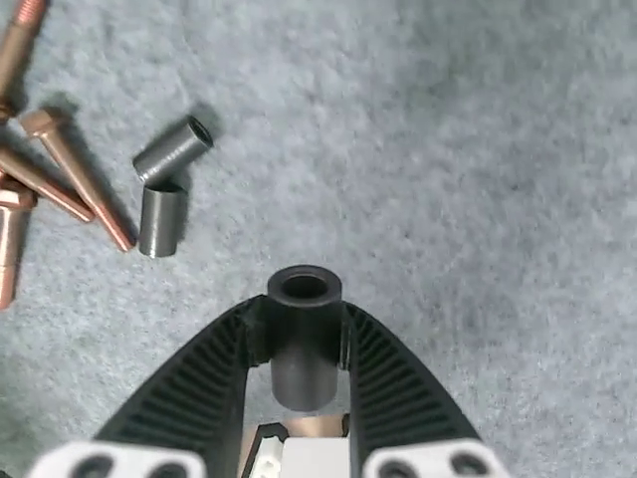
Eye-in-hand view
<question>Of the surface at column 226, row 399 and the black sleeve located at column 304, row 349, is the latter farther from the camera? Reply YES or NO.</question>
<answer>YES</answer>
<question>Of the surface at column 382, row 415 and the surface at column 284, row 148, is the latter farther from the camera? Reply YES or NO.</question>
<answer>YES</answer>
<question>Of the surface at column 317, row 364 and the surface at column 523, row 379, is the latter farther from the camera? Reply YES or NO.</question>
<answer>YES</answer>
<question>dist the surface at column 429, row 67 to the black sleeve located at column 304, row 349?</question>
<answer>Around 147 millimeters, point to point.</answer>
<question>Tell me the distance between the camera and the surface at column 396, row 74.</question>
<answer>Close to 205 millimeters.</answer>
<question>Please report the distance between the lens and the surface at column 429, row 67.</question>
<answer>204 millimeters.</answer>
